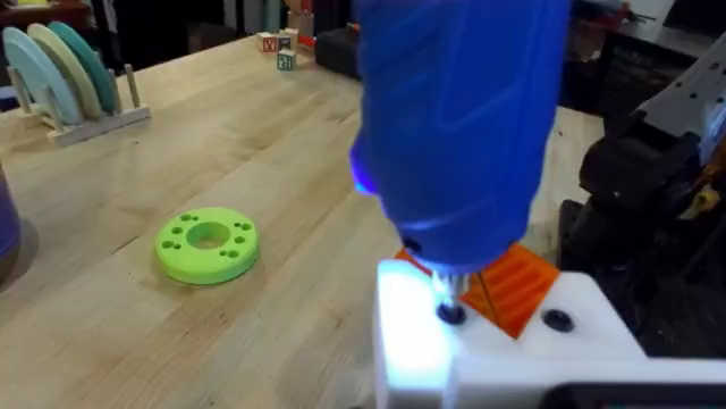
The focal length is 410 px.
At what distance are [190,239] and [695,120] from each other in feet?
1.425

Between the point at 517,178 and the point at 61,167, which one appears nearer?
the point at 517,178

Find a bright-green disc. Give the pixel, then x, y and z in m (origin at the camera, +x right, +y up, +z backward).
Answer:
(209,243), at (-0.143, -0.033, -0.392)

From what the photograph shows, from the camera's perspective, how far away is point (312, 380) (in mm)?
301

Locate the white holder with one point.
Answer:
(498,352)

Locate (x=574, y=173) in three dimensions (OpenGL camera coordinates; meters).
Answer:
(0.325, 0.054, -0.626)

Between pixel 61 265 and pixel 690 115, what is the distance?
529 mm

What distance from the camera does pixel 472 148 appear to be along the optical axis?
105 mm

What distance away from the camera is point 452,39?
0.310 ft

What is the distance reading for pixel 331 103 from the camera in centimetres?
70.6

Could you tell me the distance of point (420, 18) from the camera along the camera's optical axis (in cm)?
9.6

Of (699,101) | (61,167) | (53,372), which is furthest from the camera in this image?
(61,167)

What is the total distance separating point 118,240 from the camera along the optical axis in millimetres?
384

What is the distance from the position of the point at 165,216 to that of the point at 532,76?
40.2 centimetres

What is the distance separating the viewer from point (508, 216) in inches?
4.76

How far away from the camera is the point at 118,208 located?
0.420 metres

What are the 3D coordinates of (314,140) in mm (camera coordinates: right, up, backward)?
(-65, 98, -593)

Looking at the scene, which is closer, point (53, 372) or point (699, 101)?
point (53, 372)

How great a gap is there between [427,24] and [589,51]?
1947mm
